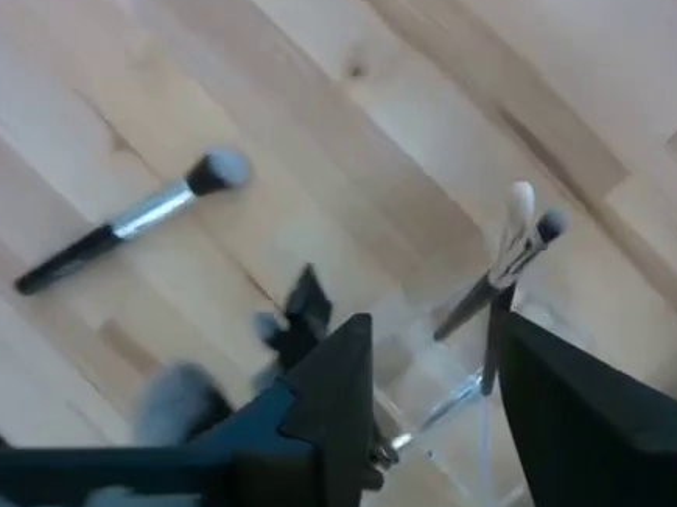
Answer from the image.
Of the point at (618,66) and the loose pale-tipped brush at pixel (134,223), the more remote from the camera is the loose pale-tipped brush at pixel (134,223).
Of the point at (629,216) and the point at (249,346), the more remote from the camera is the point at (249,346).
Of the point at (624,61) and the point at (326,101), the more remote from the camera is the point at (326,101).
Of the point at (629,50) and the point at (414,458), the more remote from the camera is the point at (414,458).
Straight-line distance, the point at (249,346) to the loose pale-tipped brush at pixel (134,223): 79 mm.
